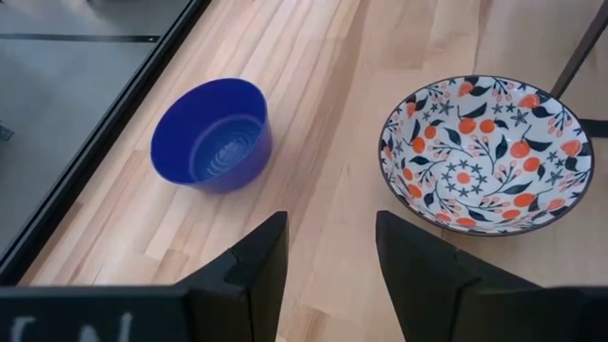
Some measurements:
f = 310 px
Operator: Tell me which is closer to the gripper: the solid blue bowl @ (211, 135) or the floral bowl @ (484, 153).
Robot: floral bowl
